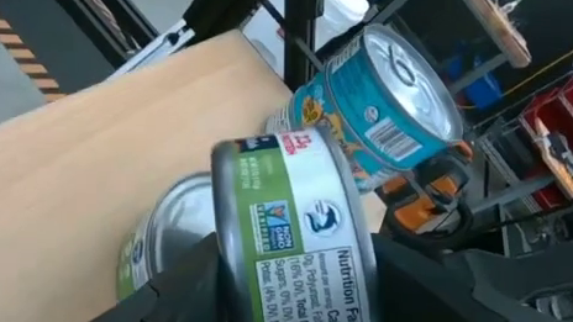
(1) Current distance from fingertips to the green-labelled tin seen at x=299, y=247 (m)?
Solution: 0.023 m
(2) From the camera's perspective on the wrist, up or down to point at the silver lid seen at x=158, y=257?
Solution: down
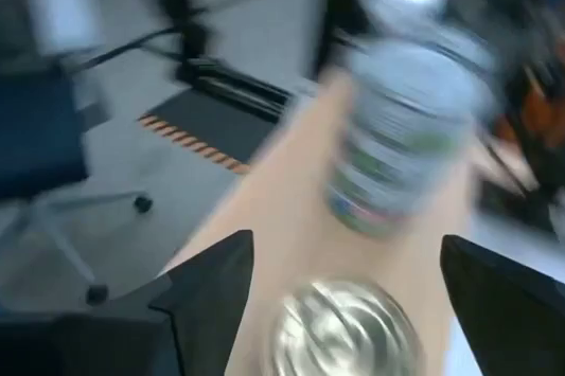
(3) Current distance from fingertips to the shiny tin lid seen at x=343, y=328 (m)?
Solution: 0.089 m
